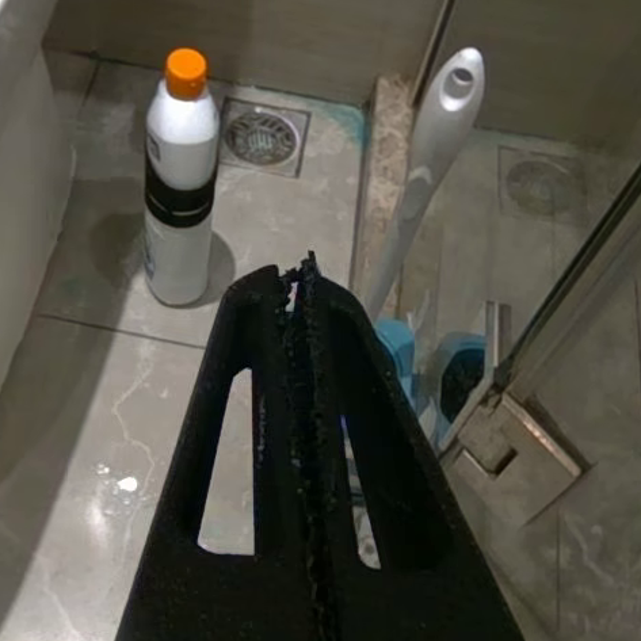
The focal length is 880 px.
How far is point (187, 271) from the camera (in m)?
0.791
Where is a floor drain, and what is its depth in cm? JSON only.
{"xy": [260, 130], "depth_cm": 95.3}
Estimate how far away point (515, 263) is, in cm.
47.2
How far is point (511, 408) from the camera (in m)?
0.441
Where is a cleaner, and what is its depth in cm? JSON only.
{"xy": [182, 123], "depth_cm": 66.2}
